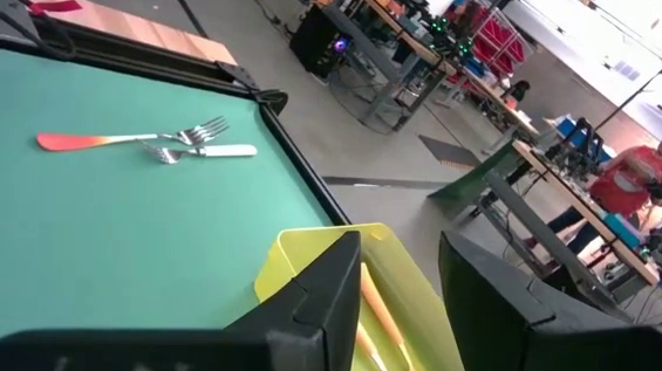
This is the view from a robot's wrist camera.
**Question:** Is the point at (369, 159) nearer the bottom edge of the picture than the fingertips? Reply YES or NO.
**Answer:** NO.

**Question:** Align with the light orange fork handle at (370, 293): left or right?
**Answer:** Left.

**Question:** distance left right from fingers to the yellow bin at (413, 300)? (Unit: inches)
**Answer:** Right: 1.5 in.

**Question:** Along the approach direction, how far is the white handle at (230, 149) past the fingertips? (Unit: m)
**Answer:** 0.390 m.

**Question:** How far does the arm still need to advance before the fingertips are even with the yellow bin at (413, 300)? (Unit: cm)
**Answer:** 28.9 cm.

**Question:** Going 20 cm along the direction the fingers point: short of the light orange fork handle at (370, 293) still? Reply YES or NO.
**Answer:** YES.

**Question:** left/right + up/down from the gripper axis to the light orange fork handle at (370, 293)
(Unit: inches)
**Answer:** Left: 0.5 in, down: 9.1 in.

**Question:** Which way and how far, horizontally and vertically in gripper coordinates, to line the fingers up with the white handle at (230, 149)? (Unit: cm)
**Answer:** Left: 19.9 cm, down: 7.7 cm.

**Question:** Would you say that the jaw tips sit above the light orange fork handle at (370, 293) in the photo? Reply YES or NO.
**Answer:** YES.

